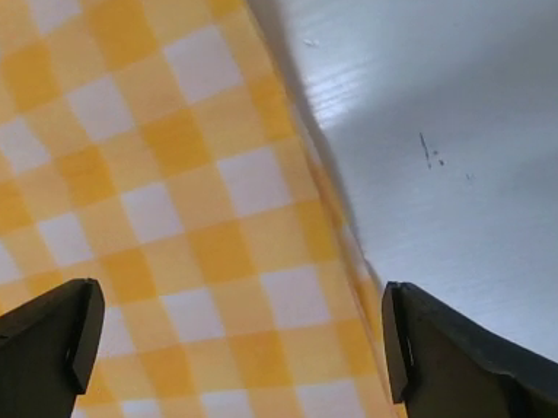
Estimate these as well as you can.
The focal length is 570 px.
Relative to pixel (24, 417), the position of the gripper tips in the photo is higher.
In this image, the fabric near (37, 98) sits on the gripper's left.
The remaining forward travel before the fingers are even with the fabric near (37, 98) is 12 centimeters.
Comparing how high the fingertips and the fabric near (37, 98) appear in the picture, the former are lower.
